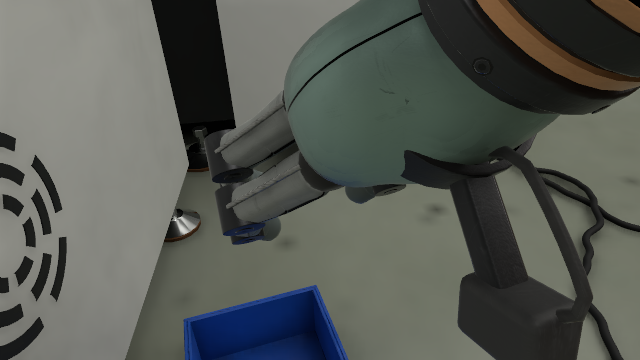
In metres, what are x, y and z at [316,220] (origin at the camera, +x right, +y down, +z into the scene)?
(-0.006, 0.068, 0.696)

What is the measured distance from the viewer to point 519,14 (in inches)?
2.79

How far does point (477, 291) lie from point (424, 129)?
4.4cm

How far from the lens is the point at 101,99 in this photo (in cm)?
38.4

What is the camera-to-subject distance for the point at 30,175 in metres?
0.266

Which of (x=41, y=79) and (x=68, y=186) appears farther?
(x=68, y=186)

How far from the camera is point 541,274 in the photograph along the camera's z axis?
1.861 feet

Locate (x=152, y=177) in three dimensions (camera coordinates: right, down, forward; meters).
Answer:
(-0.205, -0.003, 0.507)

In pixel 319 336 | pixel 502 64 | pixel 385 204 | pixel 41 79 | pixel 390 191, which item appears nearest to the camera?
pixel 502 64

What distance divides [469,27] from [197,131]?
847 mm

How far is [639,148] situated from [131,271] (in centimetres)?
98.0

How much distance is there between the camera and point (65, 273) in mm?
296

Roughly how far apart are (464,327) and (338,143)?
0.200 feet

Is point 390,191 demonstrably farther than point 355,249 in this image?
No

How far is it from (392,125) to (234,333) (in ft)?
1.386

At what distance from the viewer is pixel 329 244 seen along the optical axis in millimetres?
641

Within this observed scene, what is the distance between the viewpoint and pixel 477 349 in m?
0.471

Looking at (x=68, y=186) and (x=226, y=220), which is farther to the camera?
(x=68, y=186)

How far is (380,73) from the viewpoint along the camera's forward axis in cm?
9.4

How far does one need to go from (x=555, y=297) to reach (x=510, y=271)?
0.037 ft

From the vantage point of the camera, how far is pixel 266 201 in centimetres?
14.9

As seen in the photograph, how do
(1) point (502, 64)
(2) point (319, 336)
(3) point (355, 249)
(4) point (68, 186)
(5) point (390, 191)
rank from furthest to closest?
(3) point (355, 249) → (2) point (319, 336) → (4) point (68, 186) → (5) point (390, 191) → (1) point (502, 64)

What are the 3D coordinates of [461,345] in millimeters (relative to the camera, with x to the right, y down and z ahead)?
(163, 190, 476)
